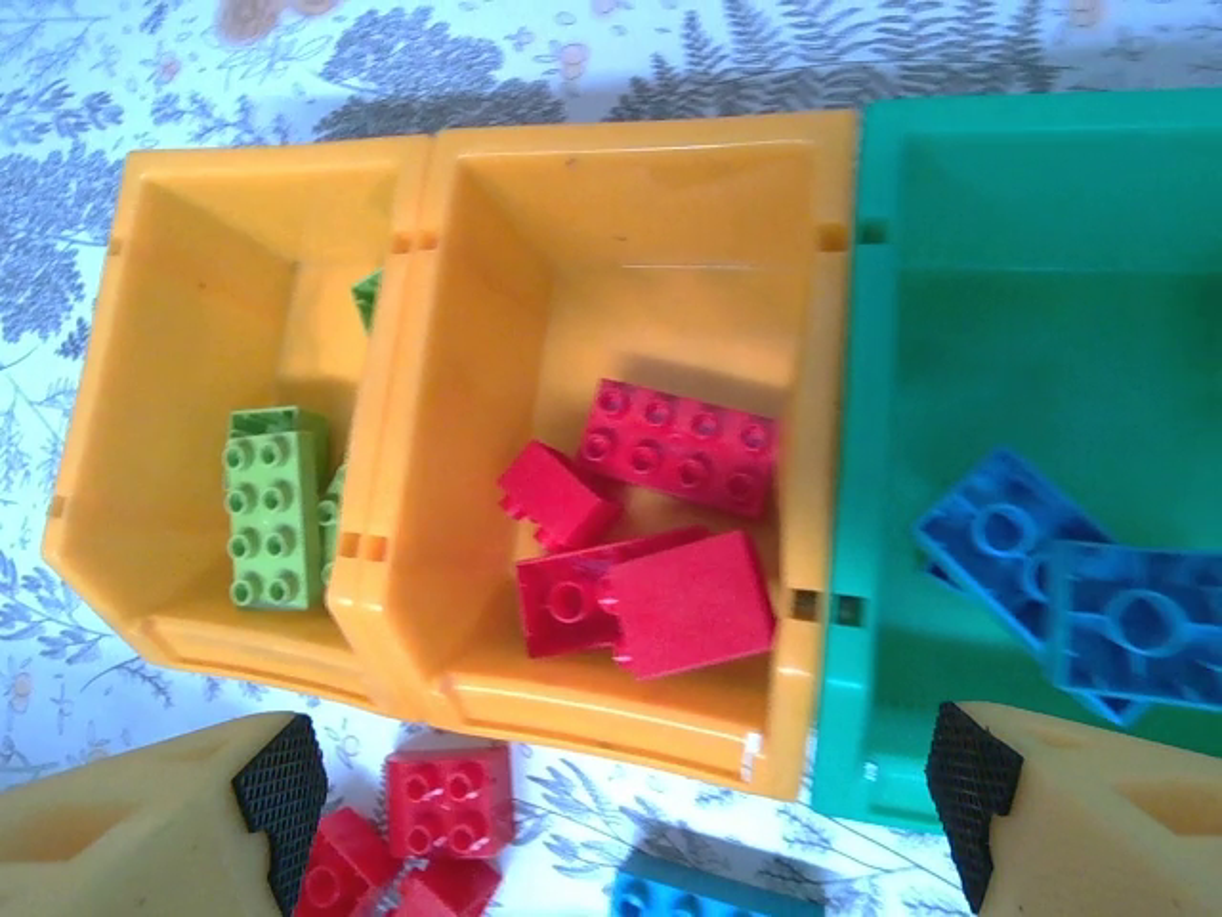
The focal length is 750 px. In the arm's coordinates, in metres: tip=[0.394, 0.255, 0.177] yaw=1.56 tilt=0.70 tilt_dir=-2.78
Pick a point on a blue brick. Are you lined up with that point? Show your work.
Blue brick: pixel (1135, 612)
Where the gripper would land, going straight down: (754, 668)
Offset right in the image ≈ 0.086 m
Offset up in the image ≈ 0.015 m
Image right, in the arm's axes = (cos(yaw), sin(yaw)) = (cos(1.56), sin(1.56)) = (0.011, 1.000)
Image up, in the arm's axes = (-sin(yaw), cos(yaw)) = (-1.000, 0.011)
Move = offset right · image right + offset up · image up = 0.086 · (0.011, 1.000) + 0.015 · (-1.000, 0.011) = (-0.014, 0.086) m
Goal = tip + move = (0.394, 0.255) + (-0.014, 0.086) = (0.380, 0.341) m
Distance to move = √((-0.014)² + 0.086²) = 0.087 m
Lined up (within 0.02 m)? 0.087 ≥ 0.02, so no
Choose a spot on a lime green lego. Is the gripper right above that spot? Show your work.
Lime green lego: pixel (270, 467)
Where the gripper would land, going straight down: (754, 668)
Offset right in the image ≈ -0.165 m
Offset up in the image ≈ 0.069 m
Image right, in the arm's axes = (cos(yaw), sin(yaw)) = (cos(1.56), sin(1.56)) = (0.011, 1.000)
Image up, in the arm's axes = (-sin(yaw), cos(yaw)) = (-1.000, 0.011)
Move = offset right · image right + offset up · image up = -0.165 · (0.011, 1.000) + 0.069 · (-1.000, 0.011) = (-0.071, -0.164) m
Goal = tip + move = (0.394, 0.255) + (-0.071, -0.164) = (0.323, 0.091) m
Distance to move = √((-0.071)² + (-0.164)²) = 0.179 m
Lined up (within 0.02 m)? 0.179 ≥ 0.02, so no
